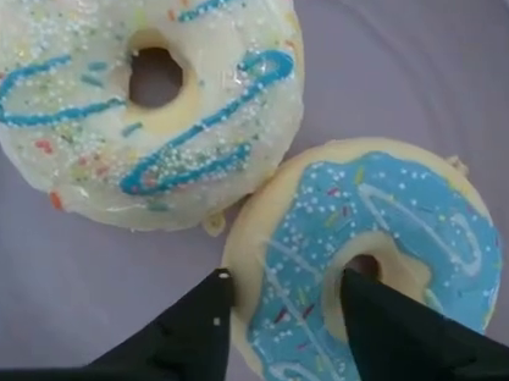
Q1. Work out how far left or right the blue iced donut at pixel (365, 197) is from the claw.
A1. right by 1.9 centimeters

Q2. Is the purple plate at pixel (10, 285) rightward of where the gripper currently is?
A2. no

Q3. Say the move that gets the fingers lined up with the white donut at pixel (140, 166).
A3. left by 3.6 centimeters, then up by 3.3 centimeters

